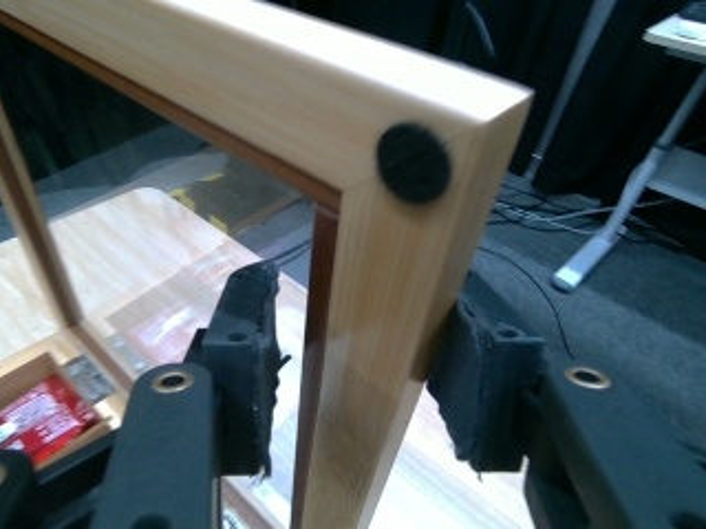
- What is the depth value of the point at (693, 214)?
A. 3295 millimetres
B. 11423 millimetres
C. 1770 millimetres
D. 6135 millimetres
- C.
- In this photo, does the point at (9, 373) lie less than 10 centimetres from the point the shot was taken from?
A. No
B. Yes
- A.
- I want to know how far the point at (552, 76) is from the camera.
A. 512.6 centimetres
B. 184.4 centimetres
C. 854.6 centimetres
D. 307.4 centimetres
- B.
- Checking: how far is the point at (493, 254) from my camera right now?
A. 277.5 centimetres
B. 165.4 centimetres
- B.
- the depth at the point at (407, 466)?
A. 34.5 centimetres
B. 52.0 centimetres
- A.
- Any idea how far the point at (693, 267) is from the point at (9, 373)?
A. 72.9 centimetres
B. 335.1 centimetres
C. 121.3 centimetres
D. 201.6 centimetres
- D.
